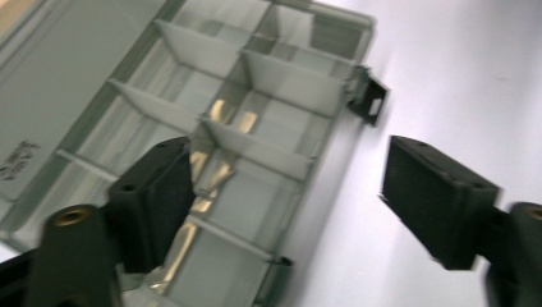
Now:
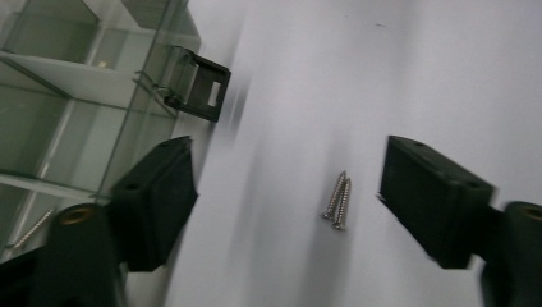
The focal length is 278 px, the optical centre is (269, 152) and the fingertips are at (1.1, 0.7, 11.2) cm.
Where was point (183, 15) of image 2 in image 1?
[366, 47]
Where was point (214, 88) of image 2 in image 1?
[375, 102]
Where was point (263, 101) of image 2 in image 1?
[404, 120]
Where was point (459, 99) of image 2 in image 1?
out of view
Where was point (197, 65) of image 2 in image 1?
[367, 83]
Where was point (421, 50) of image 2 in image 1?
[535, 104]
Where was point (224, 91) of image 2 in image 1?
[382, 106]
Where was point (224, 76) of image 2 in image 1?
[384, 94]
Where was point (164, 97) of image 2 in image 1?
[347, 102]
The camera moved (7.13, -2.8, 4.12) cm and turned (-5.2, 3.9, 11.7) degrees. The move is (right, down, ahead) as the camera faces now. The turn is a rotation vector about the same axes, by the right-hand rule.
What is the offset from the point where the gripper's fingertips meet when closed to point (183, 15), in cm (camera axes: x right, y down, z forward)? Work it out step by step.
Same point in image 1: (366, 47)
Lens distortion: small
Corrected for the turn = (366, 47) rotated by (5.2, -3.9, -11.7) degrees = (323, 3)
Shift in x = 323 - 183 = 140 px
Pixels from centre = 323 - 269 = 54 px
Depth = (focal length * move right - pixels from centre * move ahead) / shift = (278 * 7.13 - 54 * 4.12) / 140 = (1982.14 - 222.48) / 140 = 1759.66 / 140 = 12.6 cm
Right of the camera = (x - centre x) * depth / focal length = (183 - 269) * 12.6 / 278 = -3.9 cm
Down from the camera = (y - centre y) * depth / focal length = (15 - 152) * 12.6 / 278 = -6.2 cm
From the fingertips = (right, down, depth) - fingertips = (-3.9, -6.2, 12.6) - (1.1, 0.7, 11.2) = (-5.0, -6.9, 1.4) cm
Between the fingers? no
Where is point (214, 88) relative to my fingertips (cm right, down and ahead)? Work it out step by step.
Same point in image 1: (375, 102)
Lens distortion: small
Corrected for the turn = (375, 102) rotated by (5.2, -3.9, -11.7) degrees = (341, 58)
Shift in x = 341 - 214 = 127 px
Pixels from centre = 341 - 269 = 72 px
Depth = (focal length * move right - pixels from centre * move ahead) / shift = (278 * 7.13 - 72 * 4.12) / 127 = (1982.14 - 296.64) / 127 = 1685.5 / 127 = 13.3 cm
Right of the camera = (x - centre x) * depth / focal length = (214 - 269) * 13.3 / 278 = -2.6 cm
Down from the camera = (y - centre y) * depth / focal length = (88 - 152) * 13.3 / 278 = -3.1 cm
From the fingertips = (right, down, depth) - fingertips = (-2.6, -3.1, 13.3) - (1.1, 0.7, 11.2) = (-3.7, -3.8, 2.1) cm
Between the fingers? no
